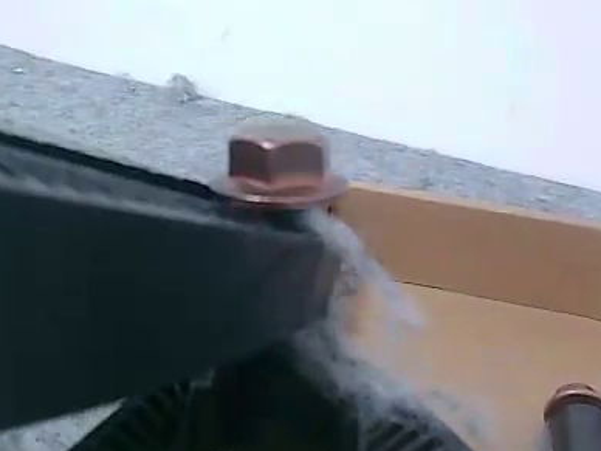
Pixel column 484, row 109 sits 43 centimetres from the camera.
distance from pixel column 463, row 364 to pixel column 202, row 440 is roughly 16 centimetres
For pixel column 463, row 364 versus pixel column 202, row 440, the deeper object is pixel column 463, row 364.
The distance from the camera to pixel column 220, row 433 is 11 centimetres.
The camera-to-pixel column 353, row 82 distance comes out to 46 centimetres.
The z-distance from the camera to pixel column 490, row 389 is 24 centimetres.
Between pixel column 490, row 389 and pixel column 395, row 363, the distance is 3 centimetres.
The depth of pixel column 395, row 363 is 25 centimetres.
